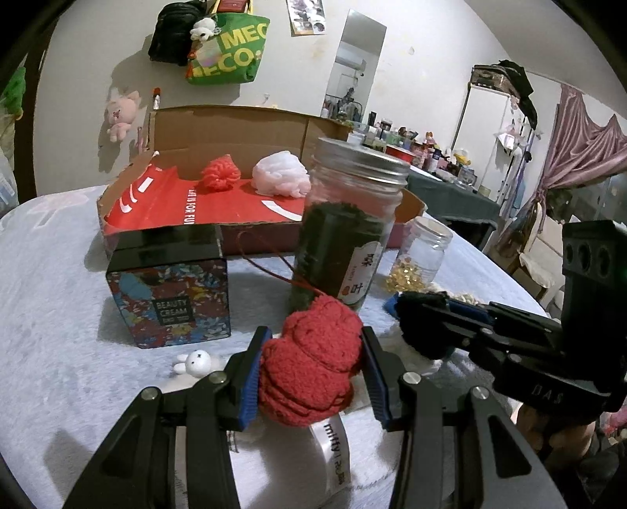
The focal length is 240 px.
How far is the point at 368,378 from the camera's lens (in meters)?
0.094

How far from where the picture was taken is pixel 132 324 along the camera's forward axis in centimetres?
11.1

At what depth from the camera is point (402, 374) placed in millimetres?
80

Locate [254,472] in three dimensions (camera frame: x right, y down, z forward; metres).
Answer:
(-0.030, 0.100, 0.086)

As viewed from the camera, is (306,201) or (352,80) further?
(352,80)

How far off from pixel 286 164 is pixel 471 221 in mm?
1416

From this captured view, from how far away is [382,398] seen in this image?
0.071 metres

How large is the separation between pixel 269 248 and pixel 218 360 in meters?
0.128

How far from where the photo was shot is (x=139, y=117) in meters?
0.754

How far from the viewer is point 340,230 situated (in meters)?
0.129

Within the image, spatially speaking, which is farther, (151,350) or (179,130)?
(179,130)

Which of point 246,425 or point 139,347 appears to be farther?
point 139,347

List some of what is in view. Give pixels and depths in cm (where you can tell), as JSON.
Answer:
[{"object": "dark red knitted ball", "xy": [314, 364], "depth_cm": 8.8}, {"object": "orange-red ball", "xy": [220, 174], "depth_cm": 32.3}, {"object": "cardboard box", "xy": [235, 125], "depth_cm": 35.0}, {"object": "white mesh puff", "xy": [280, 178]}, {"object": "white Miffy plush", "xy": [298, 458], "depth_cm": 9.7}, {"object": "tall tea jar", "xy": [349, 219], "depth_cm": 12.4}]

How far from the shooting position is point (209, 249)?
11.8cm

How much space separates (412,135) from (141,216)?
164.1 cm

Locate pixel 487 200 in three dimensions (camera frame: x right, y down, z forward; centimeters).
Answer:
(118.3, -48.7, 127.9)

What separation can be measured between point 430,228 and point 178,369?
213 millimetres

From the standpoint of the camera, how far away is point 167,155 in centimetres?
32.6
